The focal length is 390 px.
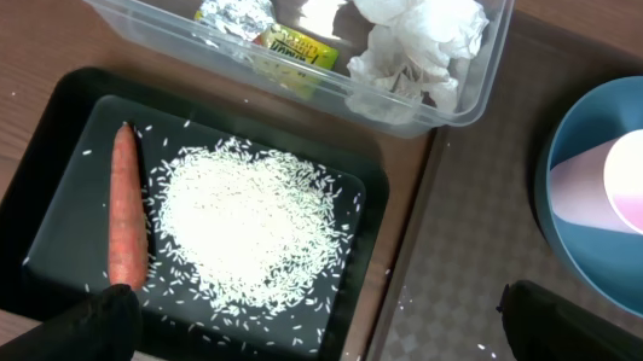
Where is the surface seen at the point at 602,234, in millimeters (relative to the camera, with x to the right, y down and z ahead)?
(255, 49, 358)

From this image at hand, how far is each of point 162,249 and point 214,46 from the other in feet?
0.55

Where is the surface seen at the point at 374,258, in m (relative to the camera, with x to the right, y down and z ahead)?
(0.045, 0.067, 0.339)

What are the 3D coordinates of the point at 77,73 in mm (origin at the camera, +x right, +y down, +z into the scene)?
(-188, -83, 296)

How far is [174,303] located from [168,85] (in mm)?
187

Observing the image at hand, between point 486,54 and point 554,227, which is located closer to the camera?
point 486,54

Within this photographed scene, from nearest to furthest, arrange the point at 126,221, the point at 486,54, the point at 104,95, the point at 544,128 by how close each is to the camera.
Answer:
1. the point at 486,54
2. the point at 126,221
3. the point at 104,95
4. the point at 544,128

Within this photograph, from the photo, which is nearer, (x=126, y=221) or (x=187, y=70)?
(x=126, y=221)

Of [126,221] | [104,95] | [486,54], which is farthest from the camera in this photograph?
[104,95]

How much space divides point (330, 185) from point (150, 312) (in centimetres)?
17.9

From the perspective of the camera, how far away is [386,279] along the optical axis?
1.110ft

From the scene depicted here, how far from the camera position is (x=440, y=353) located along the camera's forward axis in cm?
33.3

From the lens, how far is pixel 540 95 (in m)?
0.37

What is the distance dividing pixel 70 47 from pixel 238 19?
5.93 inches

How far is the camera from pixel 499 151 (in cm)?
36.2

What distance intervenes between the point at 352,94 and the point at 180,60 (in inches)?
6.72

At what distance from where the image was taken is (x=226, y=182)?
333 millimetres

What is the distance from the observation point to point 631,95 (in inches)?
13.63

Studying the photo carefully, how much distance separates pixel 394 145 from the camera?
13.96 inches

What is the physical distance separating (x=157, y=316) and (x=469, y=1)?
0.35 meters

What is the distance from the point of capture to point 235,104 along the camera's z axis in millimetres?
346

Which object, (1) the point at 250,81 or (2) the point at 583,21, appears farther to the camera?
(2) the point at 583,21

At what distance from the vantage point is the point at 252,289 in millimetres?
325
